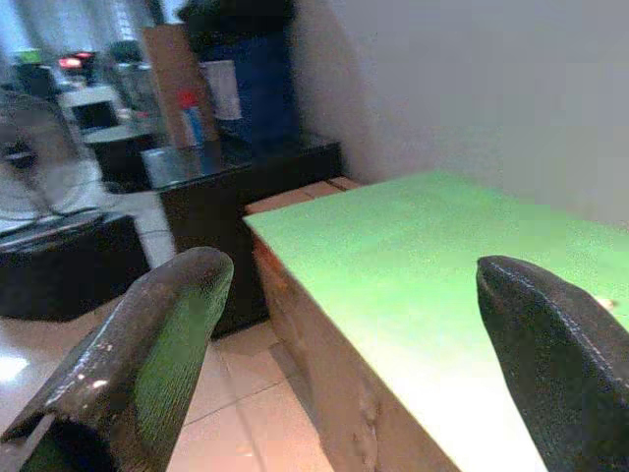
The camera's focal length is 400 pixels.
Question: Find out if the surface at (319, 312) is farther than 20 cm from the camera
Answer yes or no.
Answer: yes

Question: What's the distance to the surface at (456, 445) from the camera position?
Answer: about 31.8 cm

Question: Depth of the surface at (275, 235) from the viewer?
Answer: about 68.2 cm

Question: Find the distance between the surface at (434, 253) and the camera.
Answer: about 57.9 cm

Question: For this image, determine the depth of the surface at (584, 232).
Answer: about 59.0 cm

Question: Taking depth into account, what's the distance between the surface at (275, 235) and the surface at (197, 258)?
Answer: about 59.3 cm

